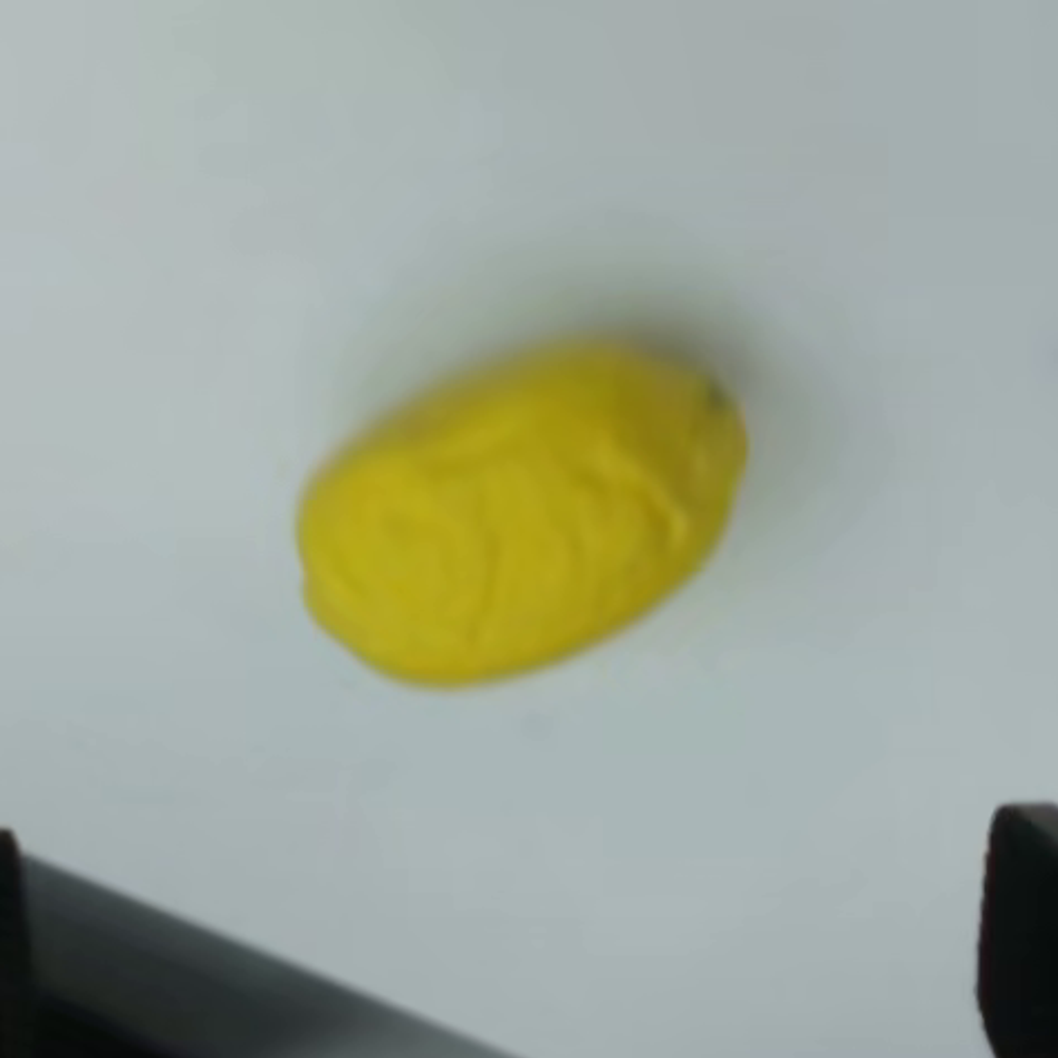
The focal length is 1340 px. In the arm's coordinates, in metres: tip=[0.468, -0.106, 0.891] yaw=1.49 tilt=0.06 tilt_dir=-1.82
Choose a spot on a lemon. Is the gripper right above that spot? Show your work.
Lemon: pixel (521, 514)
Spot straight below the gripper: (521, 501)
Error right in the picture ≈ -0.001 m
Error up in the picture ≈ -0.003 m
Picture right, in the arm's axes = (cos(yaw), sin(yaw)) = (cos(1.49), sin(1.49)) = (0.081, 0.997)
Picture up, in the arm's axes = (-sin(yaw), cos(yaw)) = (-0.997, 0.081)
Move = error right × picture right + error up × picture up = -0.001 × (0.081, 0.997) + (-0.003) × (-0.997, 0.081) = (0.003, -0.001) m
New position = tip + move = (0.468, -0.106) + (0.003, -0.001) = (0.471, -0.107) m
Length of the move = √(0.003² + (-0.001)²) = 0.003 m
Lined up (within 0.02 m)? 0.003 < 0.02, so yes
